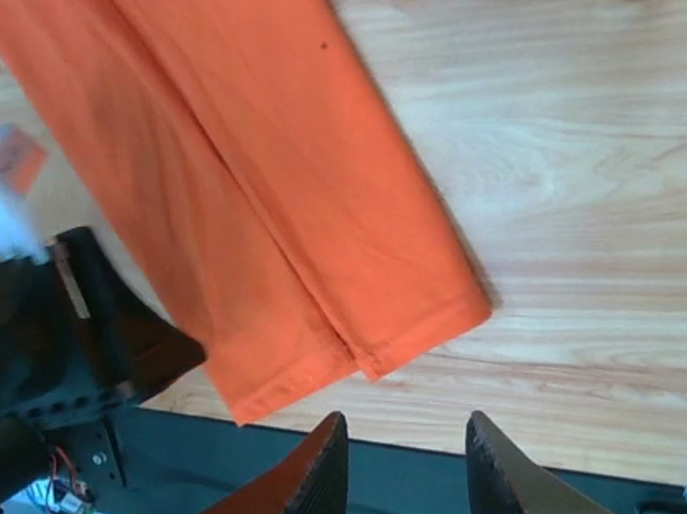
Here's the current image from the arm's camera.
Q: Quick sanity check: is the cloth at <206, 92> closer than 0.2m to the end effector tips? Answer yes or no.
A: no
